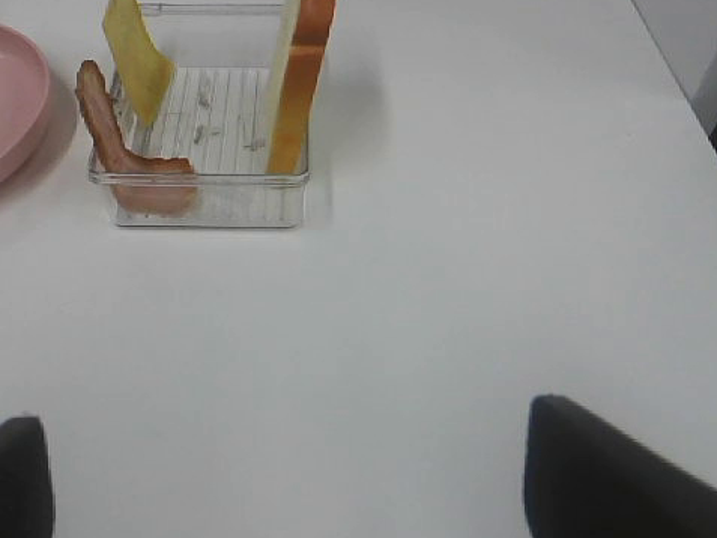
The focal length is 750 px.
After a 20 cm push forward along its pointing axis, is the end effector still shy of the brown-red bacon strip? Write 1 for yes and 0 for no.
1

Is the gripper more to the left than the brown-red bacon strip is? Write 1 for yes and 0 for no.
0

